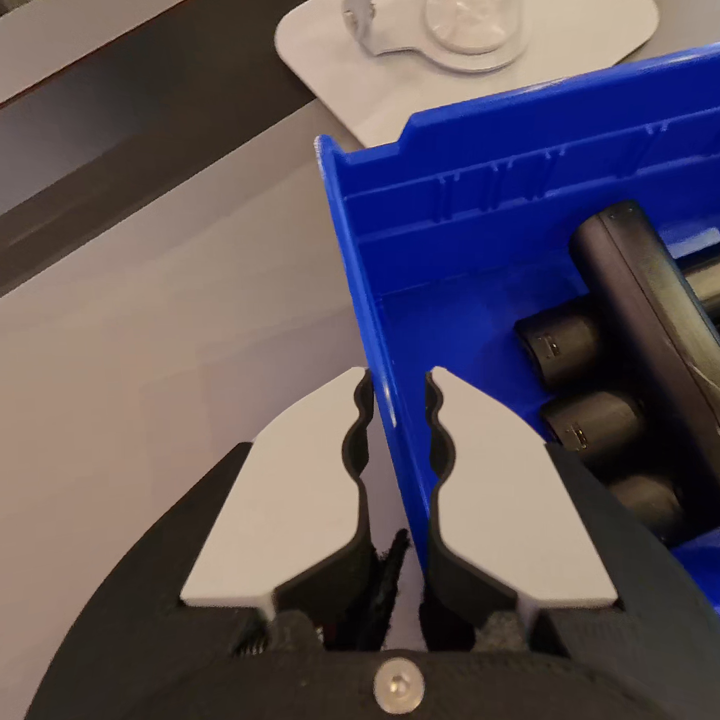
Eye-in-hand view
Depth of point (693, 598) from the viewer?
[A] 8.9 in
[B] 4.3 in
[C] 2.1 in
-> [C]
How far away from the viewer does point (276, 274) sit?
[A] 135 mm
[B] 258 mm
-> [B]
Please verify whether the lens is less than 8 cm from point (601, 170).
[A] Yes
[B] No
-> [B]
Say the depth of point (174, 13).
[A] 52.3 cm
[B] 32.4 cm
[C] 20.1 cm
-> [B]
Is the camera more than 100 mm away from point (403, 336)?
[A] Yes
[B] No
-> [A]
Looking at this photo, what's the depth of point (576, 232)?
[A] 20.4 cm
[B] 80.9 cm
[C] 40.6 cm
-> [A]
